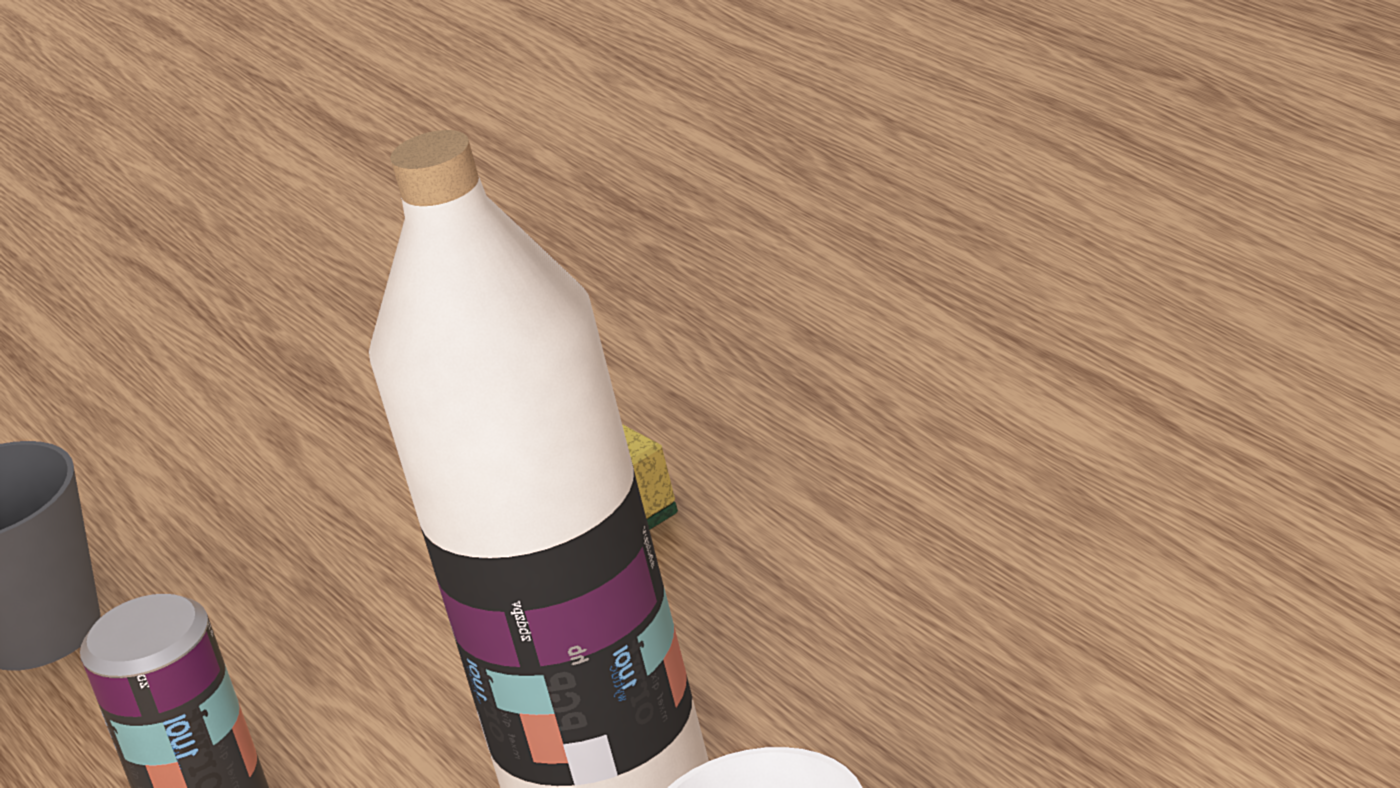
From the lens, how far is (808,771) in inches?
43.17

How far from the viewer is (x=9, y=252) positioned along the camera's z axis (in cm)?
184.6

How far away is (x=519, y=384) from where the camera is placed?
1.120 meters

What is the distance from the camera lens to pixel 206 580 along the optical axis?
148.0cm

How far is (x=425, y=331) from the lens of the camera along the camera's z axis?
44.08 inches

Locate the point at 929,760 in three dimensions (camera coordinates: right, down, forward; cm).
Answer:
(9.6, 15.3, 124.7)

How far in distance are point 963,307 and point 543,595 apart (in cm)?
45.3

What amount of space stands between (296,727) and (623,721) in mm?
218

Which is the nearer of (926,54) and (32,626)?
(32,626)

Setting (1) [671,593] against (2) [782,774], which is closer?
(2) [782,774]

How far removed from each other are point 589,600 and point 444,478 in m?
0.079

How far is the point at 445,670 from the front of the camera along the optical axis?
4.504 ft

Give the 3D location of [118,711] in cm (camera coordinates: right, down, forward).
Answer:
(-23.3, 12.7, 119.9)

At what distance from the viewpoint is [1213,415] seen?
1.422 meters

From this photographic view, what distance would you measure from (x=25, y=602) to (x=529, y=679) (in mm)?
342

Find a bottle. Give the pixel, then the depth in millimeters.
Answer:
(526,492), 1142 millimeters

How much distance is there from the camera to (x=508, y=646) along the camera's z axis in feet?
3.879

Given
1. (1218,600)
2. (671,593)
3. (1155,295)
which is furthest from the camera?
(1155,295)
